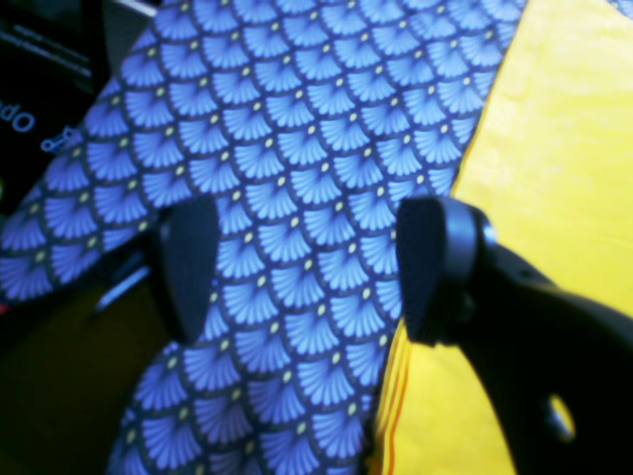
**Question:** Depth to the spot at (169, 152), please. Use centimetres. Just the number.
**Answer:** 22.0

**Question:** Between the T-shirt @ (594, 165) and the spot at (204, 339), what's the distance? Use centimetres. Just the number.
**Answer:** 26.3

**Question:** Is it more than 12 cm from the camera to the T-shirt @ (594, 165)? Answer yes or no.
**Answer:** yes

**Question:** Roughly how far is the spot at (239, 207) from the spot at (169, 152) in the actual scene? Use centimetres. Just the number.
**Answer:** 5.6

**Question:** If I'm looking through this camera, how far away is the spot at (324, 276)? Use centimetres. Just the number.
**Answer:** 20.8

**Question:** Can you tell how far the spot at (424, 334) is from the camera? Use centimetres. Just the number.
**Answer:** 9.1

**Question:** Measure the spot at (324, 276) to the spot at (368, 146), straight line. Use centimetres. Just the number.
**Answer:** 8.7

